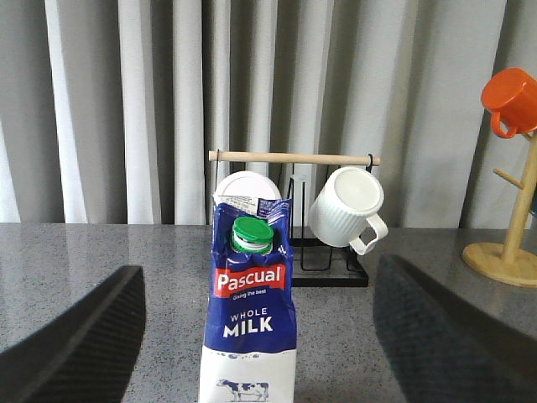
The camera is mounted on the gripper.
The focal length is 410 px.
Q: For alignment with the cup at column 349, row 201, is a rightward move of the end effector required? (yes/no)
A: Yes.
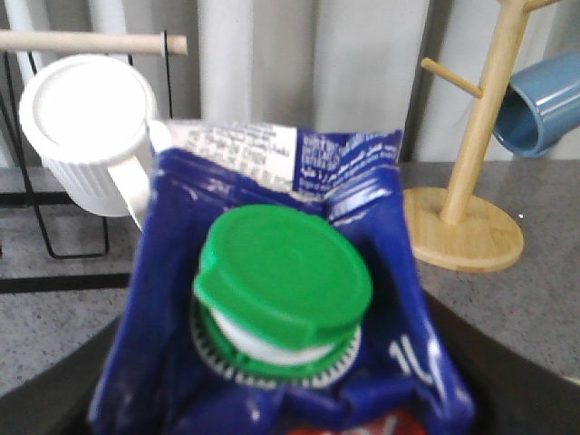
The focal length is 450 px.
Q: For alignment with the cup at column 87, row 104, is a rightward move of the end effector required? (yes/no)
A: No.
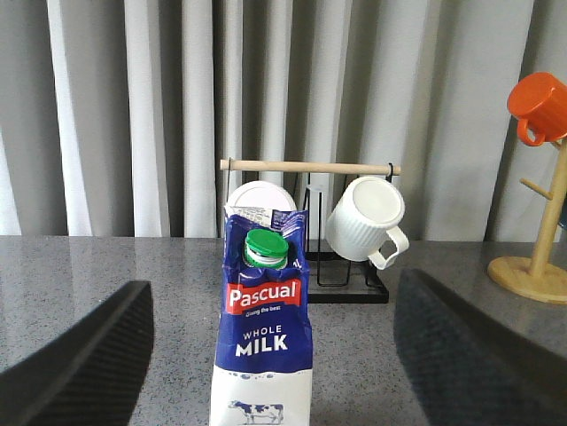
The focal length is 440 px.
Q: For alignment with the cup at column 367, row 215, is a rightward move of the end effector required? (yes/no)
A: Yes.
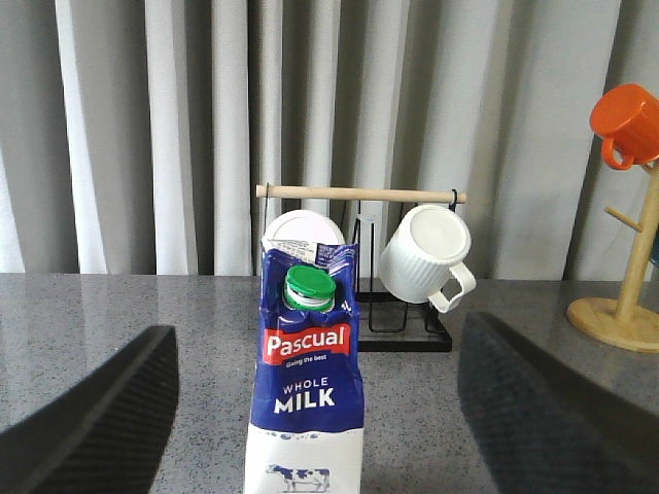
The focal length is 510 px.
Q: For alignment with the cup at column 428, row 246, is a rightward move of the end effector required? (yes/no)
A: Yes.
